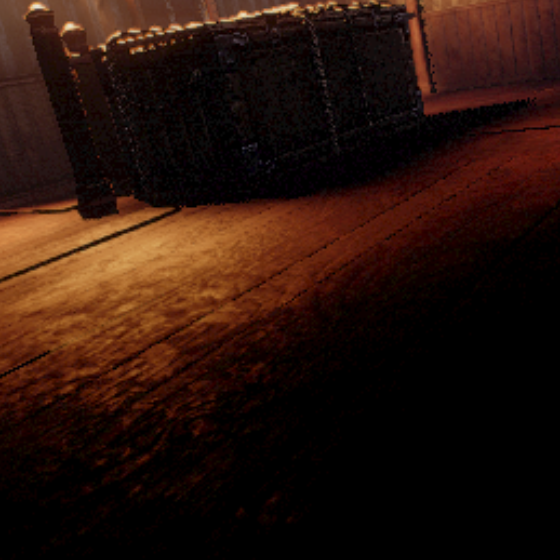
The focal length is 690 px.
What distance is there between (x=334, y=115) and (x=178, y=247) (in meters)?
1.85

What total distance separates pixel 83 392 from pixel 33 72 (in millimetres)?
4937

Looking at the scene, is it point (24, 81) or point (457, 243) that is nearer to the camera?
point (457, 243)

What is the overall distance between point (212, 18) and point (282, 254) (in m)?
5.52

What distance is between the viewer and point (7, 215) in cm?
491

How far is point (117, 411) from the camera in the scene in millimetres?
1632

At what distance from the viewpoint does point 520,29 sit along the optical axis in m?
6.65

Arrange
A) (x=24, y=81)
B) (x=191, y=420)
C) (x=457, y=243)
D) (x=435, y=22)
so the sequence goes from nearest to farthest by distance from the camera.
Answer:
(x=191, y=420) → (x=457, y=243) → (x=24, y=81) → (x=435, y=22)

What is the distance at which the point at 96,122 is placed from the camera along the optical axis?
16.1 ft

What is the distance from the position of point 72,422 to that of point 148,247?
5.08ft

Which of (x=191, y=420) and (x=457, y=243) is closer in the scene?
(x=191, y=420)

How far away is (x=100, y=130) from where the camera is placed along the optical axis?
492 cm

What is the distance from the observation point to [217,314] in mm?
2082

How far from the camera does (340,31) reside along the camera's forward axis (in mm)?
4403

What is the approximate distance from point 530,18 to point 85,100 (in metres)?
4.37

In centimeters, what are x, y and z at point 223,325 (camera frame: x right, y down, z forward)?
(-13, 12, 198)

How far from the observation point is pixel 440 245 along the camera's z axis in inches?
86.6

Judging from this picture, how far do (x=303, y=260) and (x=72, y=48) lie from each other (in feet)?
10.2

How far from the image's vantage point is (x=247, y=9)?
7.79 m

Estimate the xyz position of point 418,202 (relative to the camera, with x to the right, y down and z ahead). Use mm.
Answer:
(584, -330, 2819)

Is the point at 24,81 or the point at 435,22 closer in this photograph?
the point at 24,81

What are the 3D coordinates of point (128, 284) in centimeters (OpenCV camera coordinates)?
(-50, 0, 260)

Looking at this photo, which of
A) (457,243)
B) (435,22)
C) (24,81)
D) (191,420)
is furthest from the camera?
(435,22)
